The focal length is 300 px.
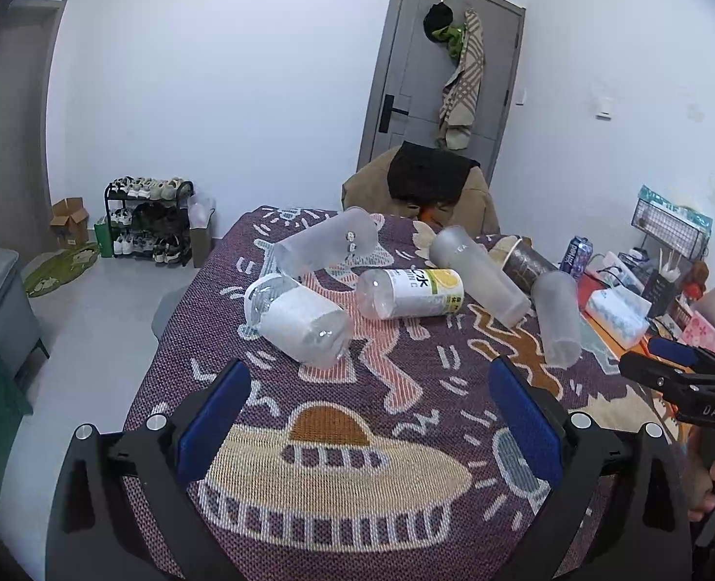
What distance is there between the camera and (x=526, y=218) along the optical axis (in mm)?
1436

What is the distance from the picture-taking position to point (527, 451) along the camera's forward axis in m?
0.074

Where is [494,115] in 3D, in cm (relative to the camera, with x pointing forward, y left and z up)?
(153.0, -87.0, 111.3)

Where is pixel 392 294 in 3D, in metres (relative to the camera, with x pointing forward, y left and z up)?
(0.346, -0.041, -0.004)

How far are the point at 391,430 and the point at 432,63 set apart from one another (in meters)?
1.866

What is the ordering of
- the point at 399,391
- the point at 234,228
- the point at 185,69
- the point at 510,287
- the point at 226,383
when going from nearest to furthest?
the point at 226,383 → the point at 399,391 → the point at 510,287 → the point at 234,228 → the point at 185,69

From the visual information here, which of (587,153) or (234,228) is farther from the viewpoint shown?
(587,153)

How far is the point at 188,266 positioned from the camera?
1.719 m

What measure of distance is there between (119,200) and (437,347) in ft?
6.961

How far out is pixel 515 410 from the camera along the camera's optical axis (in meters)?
0.087

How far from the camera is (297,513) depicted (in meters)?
0.171

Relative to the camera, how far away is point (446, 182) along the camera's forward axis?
3.260ft

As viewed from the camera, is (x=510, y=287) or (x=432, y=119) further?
(x=432, y=119)

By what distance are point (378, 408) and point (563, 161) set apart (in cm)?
148.9

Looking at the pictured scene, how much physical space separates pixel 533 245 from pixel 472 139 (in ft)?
2.570

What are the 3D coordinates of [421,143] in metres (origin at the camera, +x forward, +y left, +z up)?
(1.628, -0.382, 0.889)

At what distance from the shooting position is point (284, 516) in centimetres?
16.7

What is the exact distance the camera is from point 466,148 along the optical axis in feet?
5.071

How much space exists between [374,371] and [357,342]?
0.153ft

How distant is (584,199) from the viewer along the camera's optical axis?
39.35 inches

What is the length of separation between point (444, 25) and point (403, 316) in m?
1.792

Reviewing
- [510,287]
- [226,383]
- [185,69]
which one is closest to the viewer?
[226,383]

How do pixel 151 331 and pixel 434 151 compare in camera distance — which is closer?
pixel 434 151
